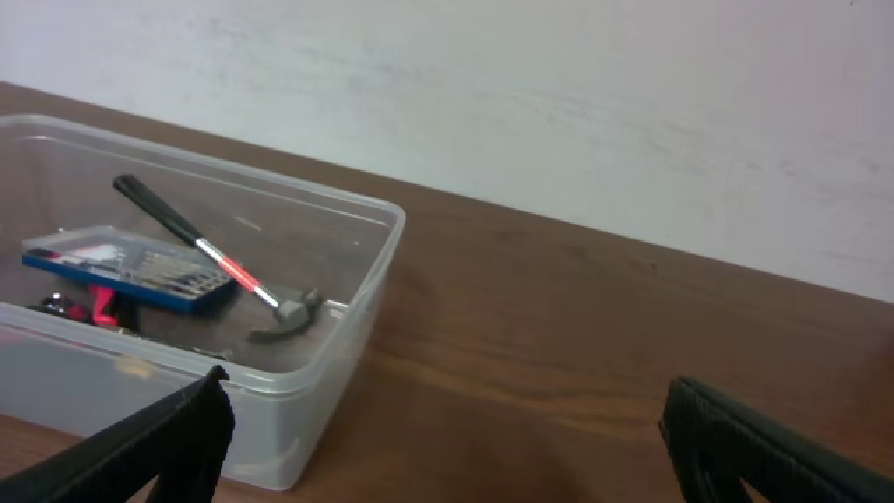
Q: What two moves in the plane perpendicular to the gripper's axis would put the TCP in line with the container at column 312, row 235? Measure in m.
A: 0.10m left, 0.07m down
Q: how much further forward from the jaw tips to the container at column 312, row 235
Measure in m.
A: 0.26m
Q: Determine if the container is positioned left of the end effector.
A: Yep
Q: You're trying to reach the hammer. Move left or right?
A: Left
